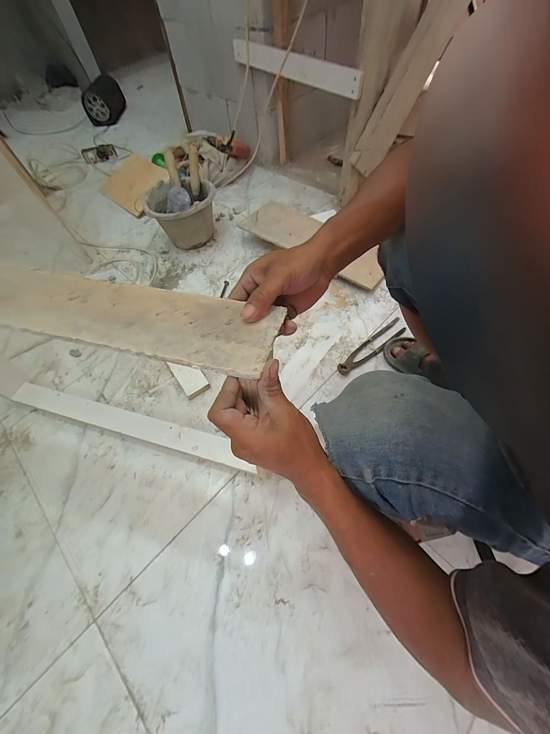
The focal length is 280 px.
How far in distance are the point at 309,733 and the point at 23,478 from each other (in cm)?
70.4

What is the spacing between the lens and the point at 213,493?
0.573 metres

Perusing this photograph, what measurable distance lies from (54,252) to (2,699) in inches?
42.44

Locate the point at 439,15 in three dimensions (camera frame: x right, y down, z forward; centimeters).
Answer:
(43.8, -93.3, 73.4)

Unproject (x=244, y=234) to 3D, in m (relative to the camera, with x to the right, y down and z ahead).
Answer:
(-0.110, -0.479, 0.998)

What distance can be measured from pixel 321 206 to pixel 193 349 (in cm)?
102.4

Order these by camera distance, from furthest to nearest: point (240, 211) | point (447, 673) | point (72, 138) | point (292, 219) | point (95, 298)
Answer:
point (72, 138), point (240, 211), point (292, 219), point (95, 298), point (447, 673)

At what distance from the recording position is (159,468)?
606 mm

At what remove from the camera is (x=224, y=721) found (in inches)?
16.18

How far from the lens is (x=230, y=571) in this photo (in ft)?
1.664

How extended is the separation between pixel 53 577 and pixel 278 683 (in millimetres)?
441

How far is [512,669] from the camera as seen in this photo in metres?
0.182

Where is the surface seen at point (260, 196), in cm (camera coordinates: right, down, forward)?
(-6.0, -71.5, 115.6)

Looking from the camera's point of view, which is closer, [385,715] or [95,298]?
[95,298]

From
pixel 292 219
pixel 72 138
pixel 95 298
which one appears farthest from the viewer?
pixel 72 138

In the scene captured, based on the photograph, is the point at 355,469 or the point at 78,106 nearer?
the point at 355,469

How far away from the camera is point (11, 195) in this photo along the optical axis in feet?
3.590

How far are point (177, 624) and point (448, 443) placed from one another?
54.7cm

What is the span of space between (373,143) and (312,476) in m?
1.079

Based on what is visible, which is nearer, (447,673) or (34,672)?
(447,673)

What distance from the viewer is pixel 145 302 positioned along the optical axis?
12.25 inches

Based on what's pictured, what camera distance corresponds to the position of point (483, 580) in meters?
0.224

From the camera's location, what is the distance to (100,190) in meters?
1.161
